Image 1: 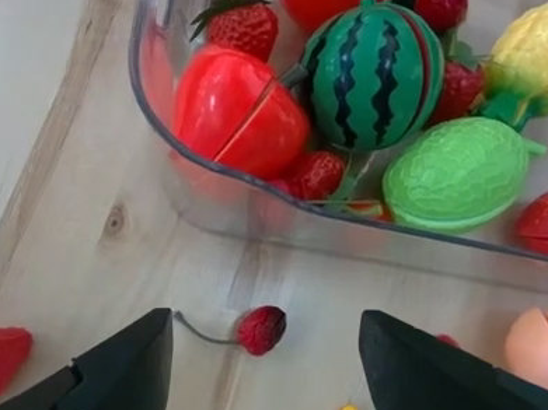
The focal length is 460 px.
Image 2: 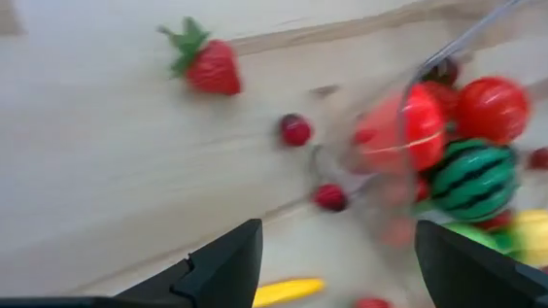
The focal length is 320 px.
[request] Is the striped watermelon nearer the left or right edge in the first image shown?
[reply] right
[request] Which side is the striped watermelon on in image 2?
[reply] right
